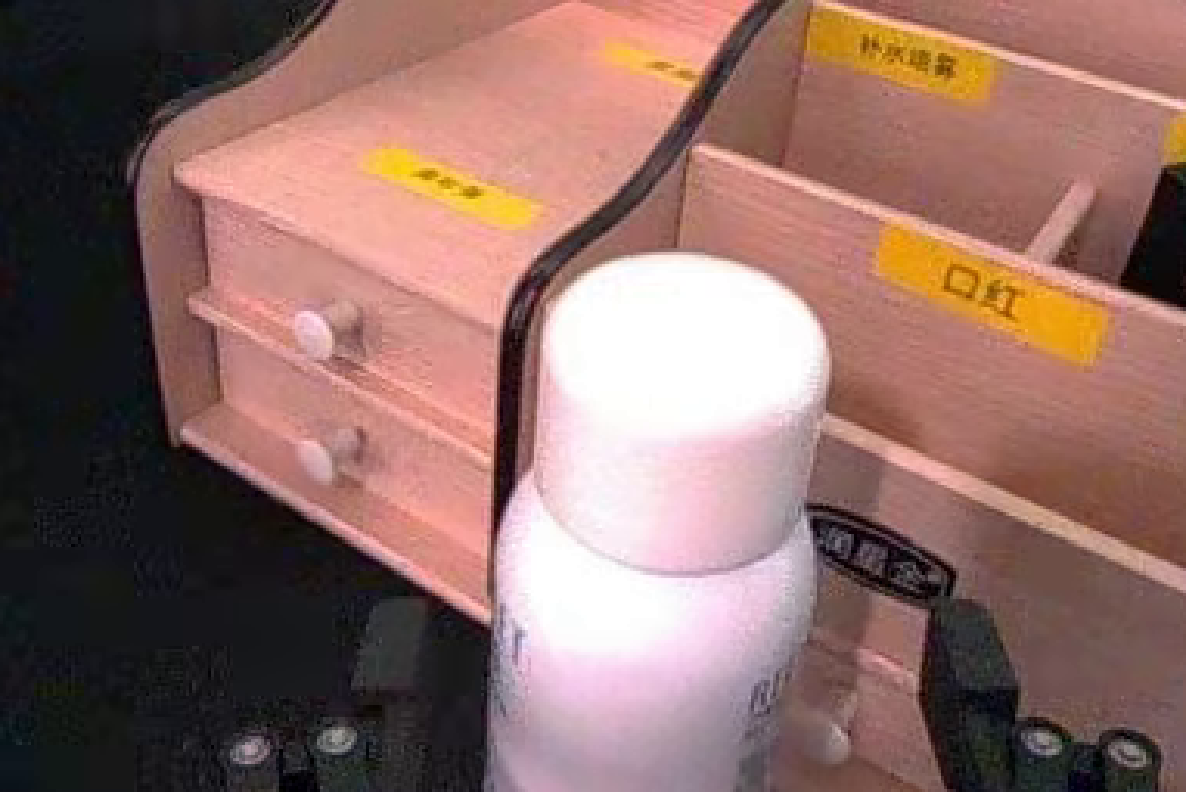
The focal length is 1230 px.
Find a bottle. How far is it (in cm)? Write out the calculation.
Pixel: (659, 591)
Endpoints: (495, 578), (814, 596)
Size in the image = sqrt((814 - 495)^2 + (596 - 578)^2) = 320 px
True size ≈ 4.1 cm
Depth = focal length * true size / size in the image = 1230 * 4.1 / 320 = 15.8 cm
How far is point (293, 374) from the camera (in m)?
0.310
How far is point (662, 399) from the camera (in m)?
0.137
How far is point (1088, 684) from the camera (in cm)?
21.1
